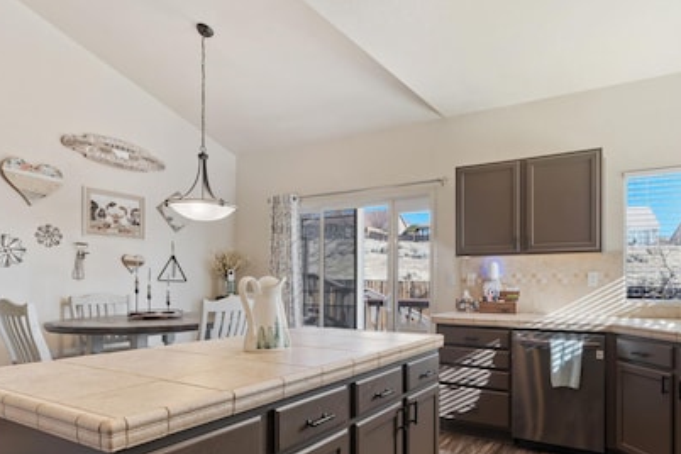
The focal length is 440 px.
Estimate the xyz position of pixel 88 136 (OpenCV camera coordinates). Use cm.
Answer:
(-220, -77, 454)

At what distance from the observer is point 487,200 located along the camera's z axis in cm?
347

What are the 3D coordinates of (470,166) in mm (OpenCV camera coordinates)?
(1080, -482, 3575)

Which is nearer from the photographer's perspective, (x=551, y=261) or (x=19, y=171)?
(x=551, y=261)

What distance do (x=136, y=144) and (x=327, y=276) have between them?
2.28 metres

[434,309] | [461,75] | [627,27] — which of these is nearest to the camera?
[627,27]

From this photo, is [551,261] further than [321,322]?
No

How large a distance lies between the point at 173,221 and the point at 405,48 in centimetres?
323

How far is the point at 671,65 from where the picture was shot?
2891 millimetres

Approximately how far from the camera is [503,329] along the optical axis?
3007mm

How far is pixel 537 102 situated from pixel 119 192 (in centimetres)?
395

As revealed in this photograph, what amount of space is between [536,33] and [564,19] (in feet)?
0.65

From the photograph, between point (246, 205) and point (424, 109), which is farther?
point (246, 205)

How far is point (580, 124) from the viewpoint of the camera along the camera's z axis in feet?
11.2

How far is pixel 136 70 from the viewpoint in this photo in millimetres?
4713

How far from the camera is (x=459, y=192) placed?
361 centimetres

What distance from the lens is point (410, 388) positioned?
1876 millimetres

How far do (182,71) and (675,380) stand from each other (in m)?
4.62

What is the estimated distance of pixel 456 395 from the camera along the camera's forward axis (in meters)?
3.19

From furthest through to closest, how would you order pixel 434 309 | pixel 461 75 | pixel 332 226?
pixel 332 226, pixel 434 309, pixel 461 75

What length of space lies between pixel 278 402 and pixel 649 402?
224 centimetres

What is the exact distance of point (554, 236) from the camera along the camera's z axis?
3097 mm

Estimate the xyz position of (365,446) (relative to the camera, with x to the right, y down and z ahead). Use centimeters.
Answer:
(10, 83, 159)
